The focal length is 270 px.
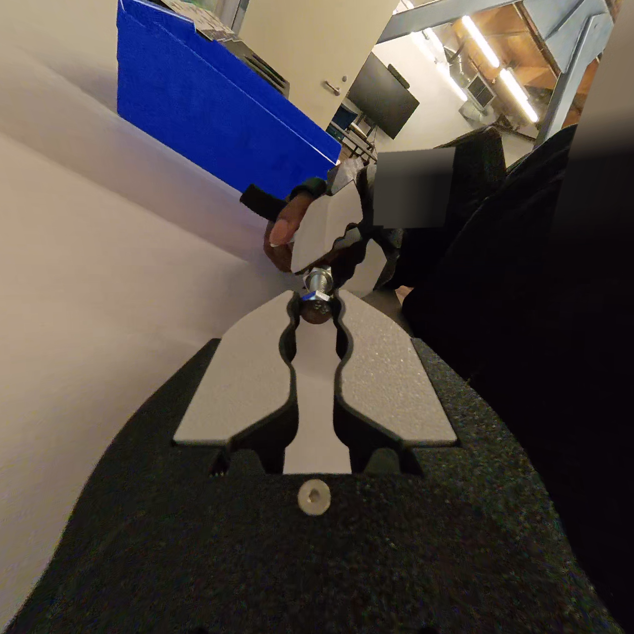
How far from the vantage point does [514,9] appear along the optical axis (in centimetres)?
348.9

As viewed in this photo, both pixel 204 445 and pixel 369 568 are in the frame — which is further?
pixel 204 445

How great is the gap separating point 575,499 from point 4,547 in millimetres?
314

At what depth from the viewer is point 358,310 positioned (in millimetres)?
113

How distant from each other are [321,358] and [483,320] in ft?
0.619

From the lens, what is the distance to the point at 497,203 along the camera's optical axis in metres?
0.319

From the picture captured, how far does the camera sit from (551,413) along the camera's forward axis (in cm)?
21.8

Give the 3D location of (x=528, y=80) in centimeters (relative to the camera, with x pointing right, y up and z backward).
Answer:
(323.9, 362.3, -407.3)

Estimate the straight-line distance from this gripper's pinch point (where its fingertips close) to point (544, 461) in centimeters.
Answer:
23.3

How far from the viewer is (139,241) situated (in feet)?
0.675

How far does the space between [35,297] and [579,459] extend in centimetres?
36.4

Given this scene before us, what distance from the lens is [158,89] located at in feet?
0.926

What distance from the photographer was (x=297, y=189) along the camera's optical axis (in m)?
0.203

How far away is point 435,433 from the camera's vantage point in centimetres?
6.6

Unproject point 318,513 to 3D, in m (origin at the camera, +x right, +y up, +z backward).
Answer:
(0.000, -0.036, -0.048)

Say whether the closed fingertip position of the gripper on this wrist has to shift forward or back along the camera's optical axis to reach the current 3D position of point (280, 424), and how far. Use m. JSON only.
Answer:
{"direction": "back", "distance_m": 0.075}

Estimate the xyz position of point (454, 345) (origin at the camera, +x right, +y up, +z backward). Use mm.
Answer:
(165, -34, -321)

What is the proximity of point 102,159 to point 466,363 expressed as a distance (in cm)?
41.6

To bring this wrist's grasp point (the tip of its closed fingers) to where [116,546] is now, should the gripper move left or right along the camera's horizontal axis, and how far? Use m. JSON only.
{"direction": "left", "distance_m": 0.033}

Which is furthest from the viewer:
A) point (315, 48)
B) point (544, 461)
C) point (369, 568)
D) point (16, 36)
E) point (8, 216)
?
point (315, 48)

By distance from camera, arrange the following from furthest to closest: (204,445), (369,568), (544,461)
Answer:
(544,461) > (204,445) > (369,568)

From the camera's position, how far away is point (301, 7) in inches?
75.29

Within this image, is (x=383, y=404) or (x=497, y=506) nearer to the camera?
(x=497, y=506)

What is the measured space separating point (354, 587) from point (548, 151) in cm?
42.5

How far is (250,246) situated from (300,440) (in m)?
0.204

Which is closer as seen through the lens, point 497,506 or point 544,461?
point 497,506

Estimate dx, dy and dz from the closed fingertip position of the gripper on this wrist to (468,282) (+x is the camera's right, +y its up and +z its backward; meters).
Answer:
(0.182, 0.031, -0.176)
